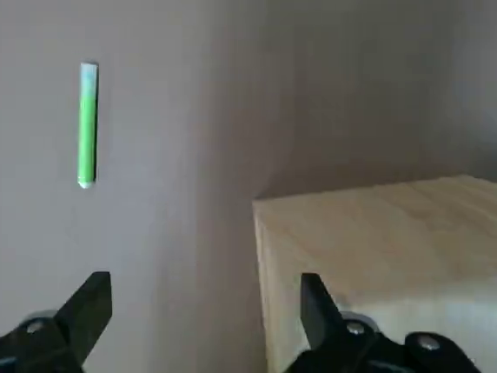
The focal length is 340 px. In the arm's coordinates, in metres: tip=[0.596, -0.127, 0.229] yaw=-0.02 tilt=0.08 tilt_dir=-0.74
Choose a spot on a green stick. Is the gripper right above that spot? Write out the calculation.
Green stick: pixel (89, 70)
Going straight down, the gripper lands at: (209, 177)
Gap right in the image ≈ -0.123 m
Gap up in the image ≈ 0.118 m
Image right, in the arm's axes = (cos(yaw), sin(yaw)) = (cos(-0.02), sin(-0.02)) = (1.000, -0.020)
Image up, in the arm's axes = (-sin(yaw), cos(yaw)) = (0.020, 1.000)
Move = gap right · image right + gap up · image up = -0.123 · (1.000, -0.020) + 0.118 · (0.020, 1.000) = (-0.121, 0.120) m
New position = tip + move = (0.596, -0.127) + (-0.121, 0.120) = (0.475, -0.007) m
Distance to move = √((-0.121)² + 0.120²) = 0.170 m
Lined up (within 0.02 m)? 0.170 ≥ 0.02, so no
